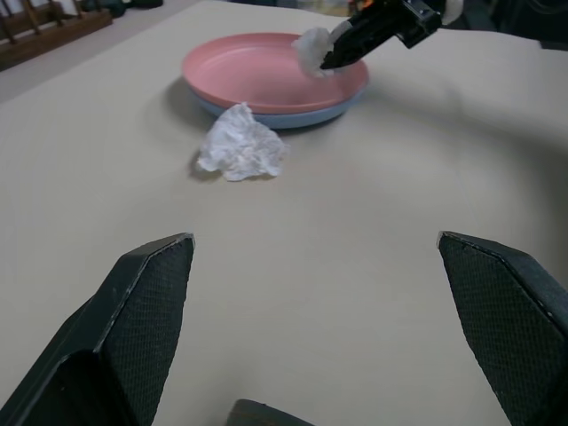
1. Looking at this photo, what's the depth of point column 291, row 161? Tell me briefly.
Estimated at 302 millimetres.
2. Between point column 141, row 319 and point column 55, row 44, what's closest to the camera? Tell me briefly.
Point column 141, row 319, it seems.
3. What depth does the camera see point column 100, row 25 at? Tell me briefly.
Looks like 566 millimetres.
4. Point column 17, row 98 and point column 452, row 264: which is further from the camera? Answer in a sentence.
The more distant is point column 17, row 98.
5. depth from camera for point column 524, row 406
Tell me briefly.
Depth: 65 millimetres.
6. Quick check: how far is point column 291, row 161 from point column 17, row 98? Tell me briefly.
~336 millimetres
